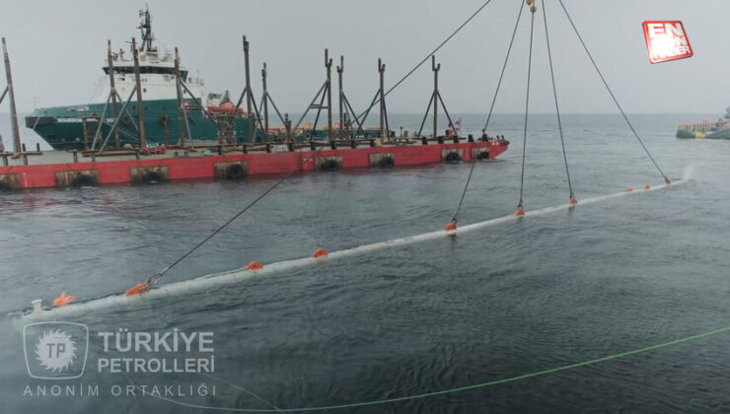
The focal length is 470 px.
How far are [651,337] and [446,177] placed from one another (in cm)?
2564

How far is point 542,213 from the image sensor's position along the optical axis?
21.8 metres

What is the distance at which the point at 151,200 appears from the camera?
25.3m

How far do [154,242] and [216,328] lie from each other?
27.7 ft

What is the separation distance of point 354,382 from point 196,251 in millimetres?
9535

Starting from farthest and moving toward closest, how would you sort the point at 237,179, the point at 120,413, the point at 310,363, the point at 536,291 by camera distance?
the point at 237,179 > the point at 536,291 > the point at 310,363 > the point at 120,413

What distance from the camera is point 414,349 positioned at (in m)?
9.26

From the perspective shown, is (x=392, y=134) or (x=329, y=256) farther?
(x=392, y=134)

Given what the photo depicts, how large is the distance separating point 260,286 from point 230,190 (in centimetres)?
1767

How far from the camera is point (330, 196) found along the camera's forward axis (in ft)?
89.3

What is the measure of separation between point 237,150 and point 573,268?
29.3 m

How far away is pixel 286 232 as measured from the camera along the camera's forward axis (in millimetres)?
18719

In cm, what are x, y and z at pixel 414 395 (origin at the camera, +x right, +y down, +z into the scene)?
(83, 316, 781)

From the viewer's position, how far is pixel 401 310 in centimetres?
1109

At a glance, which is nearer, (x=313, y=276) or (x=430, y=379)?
(x=430, y=379)

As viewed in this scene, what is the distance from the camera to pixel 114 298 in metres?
11.2

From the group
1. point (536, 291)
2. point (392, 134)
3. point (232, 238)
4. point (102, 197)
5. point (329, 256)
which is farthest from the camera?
point (392, 134)

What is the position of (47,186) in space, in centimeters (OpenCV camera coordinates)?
(-1953, -125, 2877)

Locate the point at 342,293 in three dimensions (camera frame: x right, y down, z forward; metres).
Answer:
(-0.57, 2.22, 12.03)

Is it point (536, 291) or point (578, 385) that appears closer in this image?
point (578, 385)

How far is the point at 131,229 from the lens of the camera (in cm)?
1914

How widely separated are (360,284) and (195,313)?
4.26 metres

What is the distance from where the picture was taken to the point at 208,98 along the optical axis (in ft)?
171
